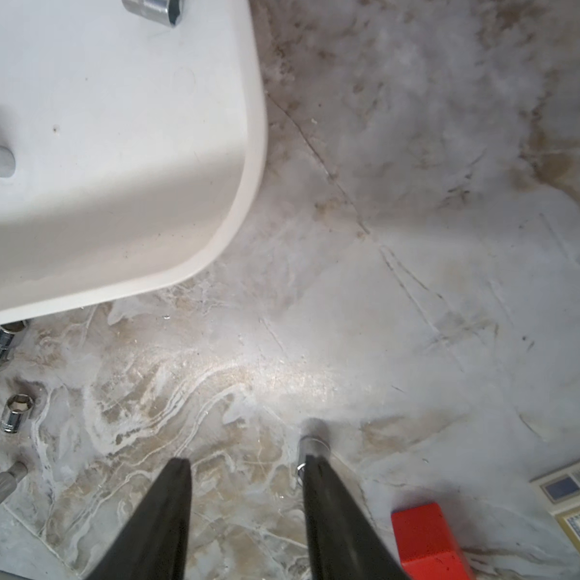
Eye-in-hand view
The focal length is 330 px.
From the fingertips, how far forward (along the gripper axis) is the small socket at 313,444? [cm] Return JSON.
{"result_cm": 7.3}

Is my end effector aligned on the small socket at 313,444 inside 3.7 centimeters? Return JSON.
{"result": false}

